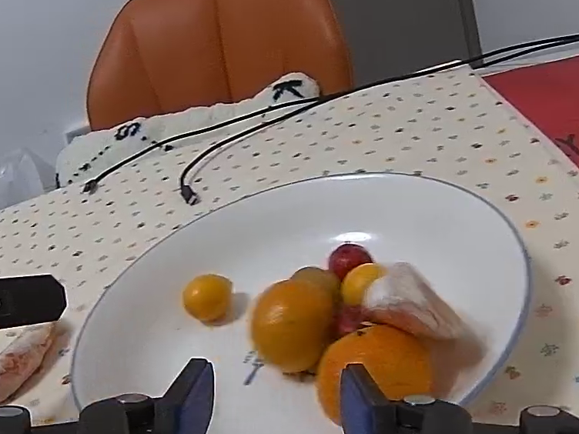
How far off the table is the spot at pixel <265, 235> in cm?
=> About 2.2 centimeters.
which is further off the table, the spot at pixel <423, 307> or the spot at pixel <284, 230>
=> The spot at pixel <423, 307>.
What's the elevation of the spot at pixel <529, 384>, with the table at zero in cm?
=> About 0.0 centimeters.
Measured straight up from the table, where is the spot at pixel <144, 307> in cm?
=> About 2.4 centimeters.
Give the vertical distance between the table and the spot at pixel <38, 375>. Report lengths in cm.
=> About 0.0 centimeters.
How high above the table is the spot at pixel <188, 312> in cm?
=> About 1.6 centimeters.
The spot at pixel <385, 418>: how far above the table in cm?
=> About 10.1 centimeters.
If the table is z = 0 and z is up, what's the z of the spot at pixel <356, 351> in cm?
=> About 4.1 centimeters.
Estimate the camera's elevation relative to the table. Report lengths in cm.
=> About 18.0 centimeters.
